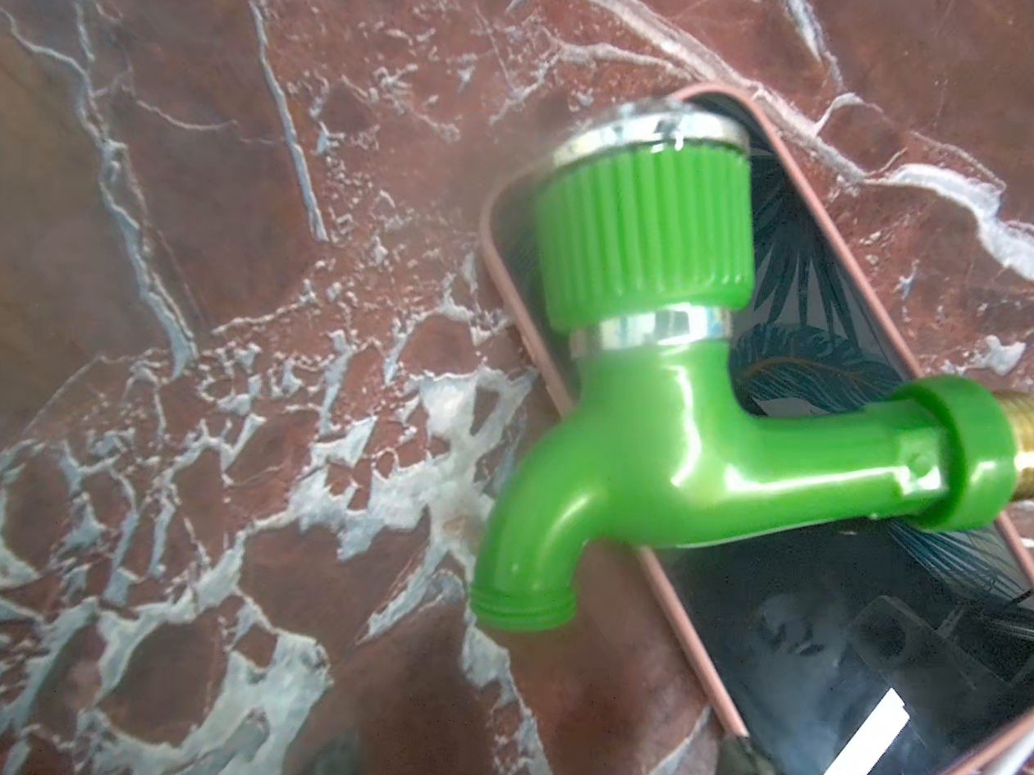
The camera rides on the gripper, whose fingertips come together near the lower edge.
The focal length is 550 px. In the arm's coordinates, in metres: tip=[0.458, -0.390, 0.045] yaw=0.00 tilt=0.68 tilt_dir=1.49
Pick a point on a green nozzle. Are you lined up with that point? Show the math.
Green nozzle: at (661, 469)
Where the gripper would land, going straight down: (529, 723)
Error right in the picture ≈ 0.021 m
Error up in the picture ≈ 0.046 m
Picture right, in the arm's axes = (cos(yaw), sin(yaw)) = (cos(0.00), sin(0.00)) = (1.000, 0.000)
Picture up, in the arm's axes = (-sin(yaw), cos(yaw)) = (0.000, 1.000)
Move = error right * picture right + error up * picture up = 0.021 * (1.000, 0.000) + 0.046 * (0.000, 1.000) = (0.021, 0.046) m
New position = tip + move = (0.458, -0.390) + (0.021, 0.046) = (0.479, -0.344) m
Distance to move = sqrt(0.021^2 + 0.046^2) = 0.051 m
Lined up (within 0.02 m)? 0.051 >= 0.02, so no
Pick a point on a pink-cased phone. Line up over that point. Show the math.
Pink-cased phone: at (534, 339)
Where the gripper would land, going straight down: (529, 723)
Error right in the picture ≈ 0.001 m
Error up in the picture ≈ 0.080 m
Picture right, in the arm's axes = (cos(yaw), sin(yaw)) = (cos(0.00), sin(0.00)) = (1.000, 0.000)
Picture up, in the arm's axes = (-sin(yaw), cos(yaw)) = (0.000, 1.000)
Move = error right * picture right + error up * picture up = 0.001 * (1.000, 0.000) + 0.080 * (0.000, 1.000) = (0.001, 0.080) m
New position = tip + move = (0.458, -0.390) + (0.001, 0.080) = (0.459, -0.310) m
Distance to move = sqrt(0.001^2 + 0.080^2) = 0.080 m
Lined up already (within 0.02 m)? 0.080 >= 0.02, so no
